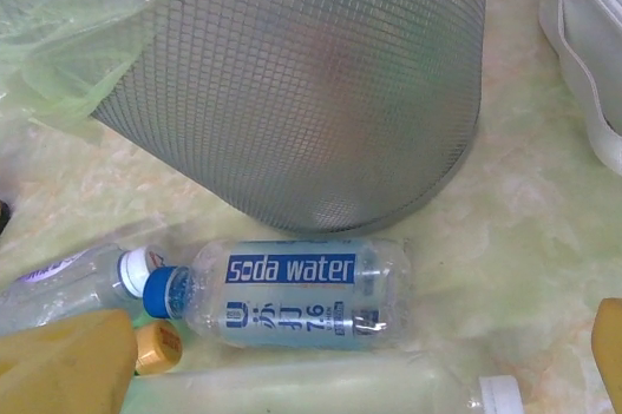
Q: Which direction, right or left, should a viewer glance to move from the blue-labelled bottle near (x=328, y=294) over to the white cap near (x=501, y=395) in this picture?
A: Right.
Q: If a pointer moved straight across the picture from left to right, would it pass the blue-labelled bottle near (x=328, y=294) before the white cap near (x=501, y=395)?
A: Yes.
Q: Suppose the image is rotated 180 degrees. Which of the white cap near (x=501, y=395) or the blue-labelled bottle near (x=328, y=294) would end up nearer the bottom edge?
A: The blue-labelled bottle.
